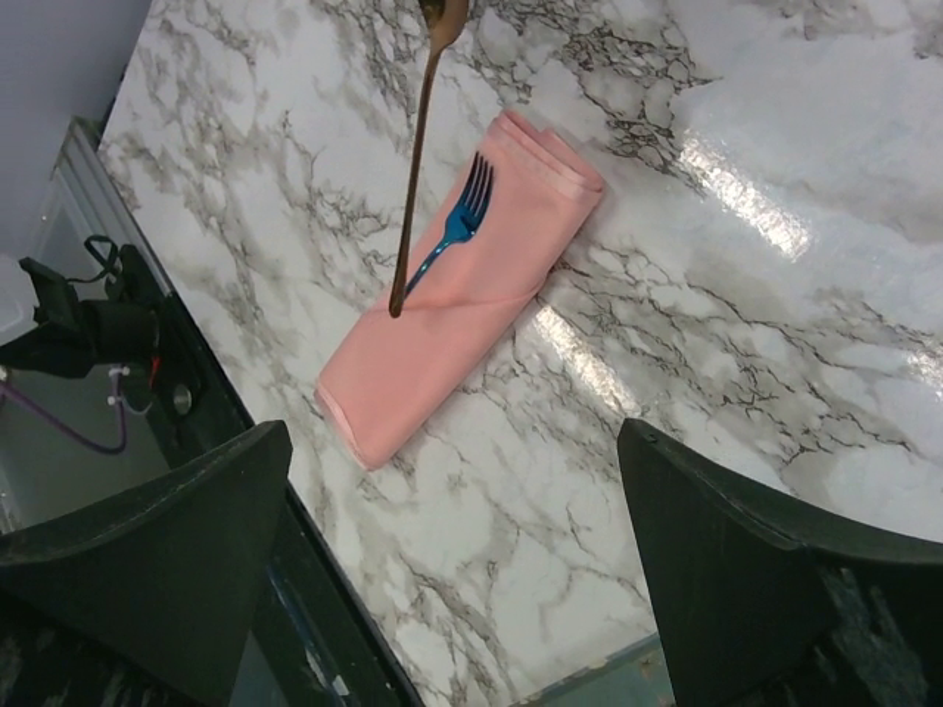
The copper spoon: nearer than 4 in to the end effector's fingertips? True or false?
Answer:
False
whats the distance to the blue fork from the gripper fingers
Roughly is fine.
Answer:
Around 9 in to the blue fork.
